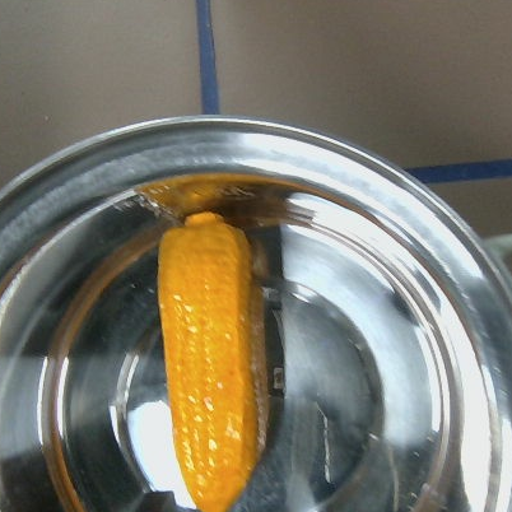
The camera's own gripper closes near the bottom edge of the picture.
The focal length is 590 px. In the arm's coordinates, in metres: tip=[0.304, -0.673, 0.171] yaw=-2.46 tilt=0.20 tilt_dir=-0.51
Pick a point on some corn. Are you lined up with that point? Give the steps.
Corn: at (203, 269)
Where the gripper would land: (355, 429)
Error right in the picture ≈ -0.063 m
Error up in the picture ≈ 0.075 m
Picture right, in the arm's axes = (cos(yaw), sin(yaw)) = (cos(-2.46), sin(-2.46)) = (-0.777, -0.630)
Picture up, in the arm's axes = (-sin(yaw), cos(yaw)) = (0.630, -0.777)
Move = error right × picture right + error up × picture up = -0.063 × (-0.777, -0.630) + 0.075 × (0.630, -0.777) = (0.096, -0.019) m
New position = tip + move = (0.304, -0.673) + (0.096, -0.019) = (0.400, -0.692) m
Distance to move = √(0.096² + (-0.019)²) = 0.098 m
Lined up (within 0.02 m)? 0.098 ≥ 0.02, so no
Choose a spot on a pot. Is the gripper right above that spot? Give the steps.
Pot: at (413, 446)
Where the gripper would land: (355, 429)
Error right in the picture ≈ 0.027 m
Error up in the picture ≈ -0.006 m
Picture right, in the arm's axes = (cos(yaw), sin(yaw)) = (cos(-2.46), sin(-2.46)) = (-0.777, -0.630)
Picture up, in the arm's axes = (-sin(yaw), cos(yaw)) = (0.630, -0.777)
Move = error right × picture right + error up × picture up = 0.027 × (-0.777, -0.630) + (-0.006) × (0.630, -0.777) = (-0.025, -0.012) m
New position = tip + move = (0.304, -0.673) + (-0.025, -0.012) = (0.279, -0.685) m
Distance to move = √((-0.025)² + (-0.012)²) = 0.028 m
Lined up (within 0.02 m)? 0.028 ≥ 0.02, so no
